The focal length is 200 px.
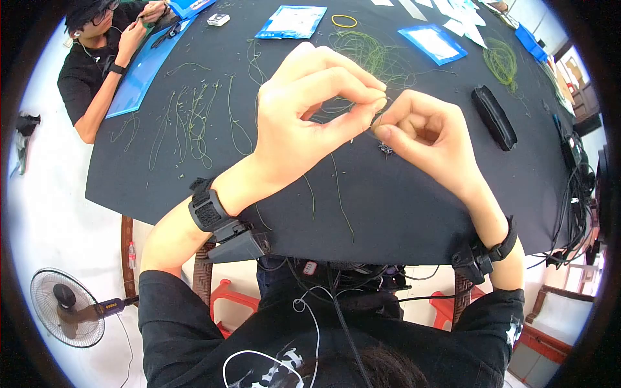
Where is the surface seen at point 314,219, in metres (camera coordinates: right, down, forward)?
(0.005, 0.027, 0.218)

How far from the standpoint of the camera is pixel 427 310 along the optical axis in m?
0.827

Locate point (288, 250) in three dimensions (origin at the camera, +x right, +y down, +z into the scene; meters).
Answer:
(-0.024, 0.063, 0.217)

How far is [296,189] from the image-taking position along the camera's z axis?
8.81 inches

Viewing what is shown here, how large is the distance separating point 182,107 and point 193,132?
0.220 ft

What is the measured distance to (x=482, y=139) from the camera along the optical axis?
0.692ft

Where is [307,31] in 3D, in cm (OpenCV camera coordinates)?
(-0.4, -27.4, 24.6)

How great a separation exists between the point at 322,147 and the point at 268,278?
1.364 feet

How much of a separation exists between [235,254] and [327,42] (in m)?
0.326

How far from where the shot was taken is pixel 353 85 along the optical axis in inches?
4.05

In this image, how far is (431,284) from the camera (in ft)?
2.920

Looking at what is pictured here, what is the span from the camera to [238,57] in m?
0.257

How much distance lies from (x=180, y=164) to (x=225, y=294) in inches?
33.25

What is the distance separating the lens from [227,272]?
1.116 meters

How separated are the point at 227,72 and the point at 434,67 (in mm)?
336

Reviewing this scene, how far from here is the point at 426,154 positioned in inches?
5.27

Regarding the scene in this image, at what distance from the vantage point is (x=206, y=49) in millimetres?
271

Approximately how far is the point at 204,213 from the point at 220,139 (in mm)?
122
